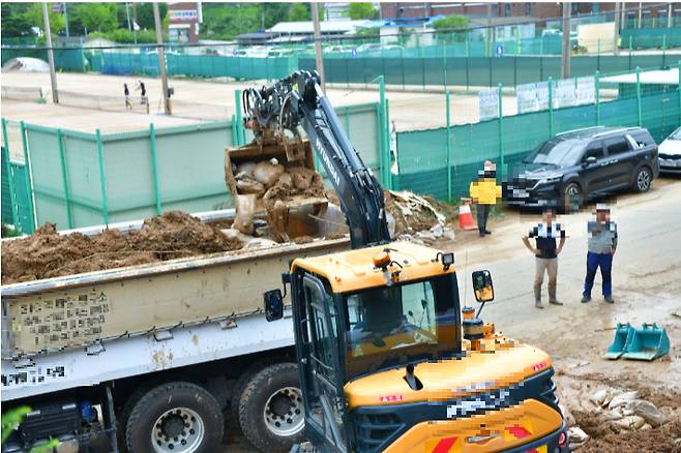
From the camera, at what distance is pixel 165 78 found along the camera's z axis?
3938 centimetres

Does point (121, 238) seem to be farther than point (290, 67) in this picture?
No

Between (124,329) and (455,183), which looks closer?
(124,329)

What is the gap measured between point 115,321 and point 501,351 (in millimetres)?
3846

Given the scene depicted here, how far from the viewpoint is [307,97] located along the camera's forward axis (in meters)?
9.98

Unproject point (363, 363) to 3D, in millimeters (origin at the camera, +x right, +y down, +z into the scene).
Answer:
(176, 1037, 7176)

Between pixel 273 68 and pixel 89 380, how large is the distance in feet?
164

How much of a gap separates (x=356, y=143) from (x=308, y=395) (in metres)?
13.3

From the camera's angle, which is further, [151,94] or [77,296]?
[151,94]

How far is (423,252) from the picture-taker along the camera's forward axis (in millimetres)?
7617

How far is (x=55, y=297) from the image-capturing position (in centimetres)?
890

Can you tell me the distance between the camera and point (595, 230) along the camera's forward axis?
47.9ft

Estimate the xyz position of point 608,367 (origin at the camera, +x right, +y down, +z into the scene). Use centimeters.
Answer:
(334, 177, 1185)

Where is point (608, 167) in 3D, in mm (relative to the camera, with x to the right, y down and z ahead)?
(6170, -1372, 21875)

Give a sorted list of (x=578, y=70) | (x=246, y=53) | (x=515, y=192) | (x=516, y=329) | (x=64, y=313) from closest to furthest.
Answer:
(x=64, y=313) < (x=516, y=329) < (x=515, y=192) < (x=578, y=70) < (x=246, y=53)

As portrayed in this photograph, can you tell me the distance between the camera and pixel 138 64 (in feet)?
244

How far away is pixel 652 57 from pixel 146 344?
3854cm

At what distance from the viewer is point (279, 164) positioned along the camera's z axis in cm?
1270

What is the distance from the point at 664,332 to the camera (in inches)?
476

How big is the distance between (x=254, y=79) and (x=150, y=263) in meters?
51.6

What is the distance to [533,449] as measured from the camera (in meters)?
7.01

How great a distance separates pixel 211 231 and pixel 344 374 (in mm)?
4844

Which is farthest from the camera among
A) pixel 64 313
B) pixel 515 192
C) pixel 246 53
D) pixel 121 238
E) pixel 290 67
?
pixel 246 53
